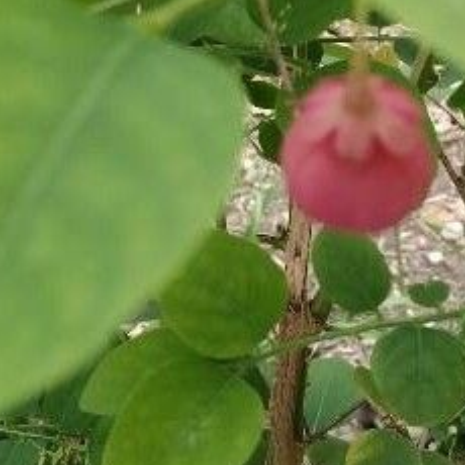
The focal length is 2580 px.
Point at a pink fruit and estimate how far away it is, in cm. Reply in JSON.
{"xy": [358, 152], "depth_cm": 19.6}
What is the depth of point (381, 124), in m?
0.197
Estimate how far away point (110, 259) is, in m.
0.160
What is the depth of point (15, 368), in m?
0.155
